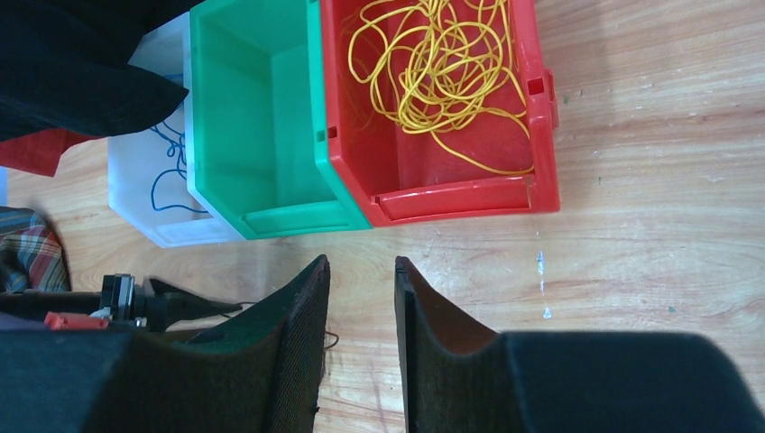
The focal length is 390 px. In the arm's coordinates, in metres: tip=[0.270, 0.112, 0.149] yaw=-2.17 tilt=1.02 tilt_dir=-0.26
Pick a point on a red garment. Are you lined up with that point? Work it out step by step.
Red garment: pixel (30, 152)
Going straight down, the gripper lands at: (465, 253)
Error right in the image ≈ -0.293 m
Error up in the image ≈ 0.074 m
Image right, in the arm's axes = (cos(yaw), sin(yaw)) = (cos(-2.17), sin(-2.17)) = (-0.564, -0.826)
Image up, in the arm's axes = (-sin(yaw), cos(yaw)) = (0.826, -0.564)
Move = error right × image right + error up × image up = -0.293 × (-0.564, -0.826) + 0.074 × (0.826, -0.564) = (0.226, 0.200) m
Target = tip + move = (0.270, 0.112) + (0.226, 0.200) = (0.496, 0.312) m
Length of the move = √(0.226² + 0.200²) = 0.302 m
Lined up (within 0.02 m)? 0.302 ≥ 0.02, so no
